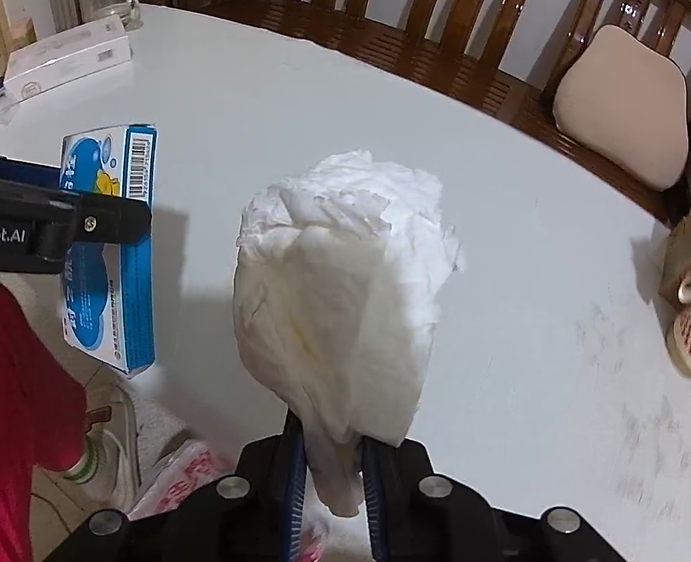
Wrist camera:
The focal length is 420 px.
Please report the distance between the lens and the point at (x=277, y=417). Answer in mm.
248
From where this photo was taken, how far away is the point at (x=290, y=54) in mm?
511
Could you work out the distance between the point at (x=290, y=54) and the point at (x=475, y=461) in mm?
528
What depth does the camera see the point at (x=646, y=504) at in mm?
232
What distance is the point at (x=475, y=461) from the camera at in mm?
246
How far into the scene is the point at (x=538, y=195), counting from the camera in mm?
410
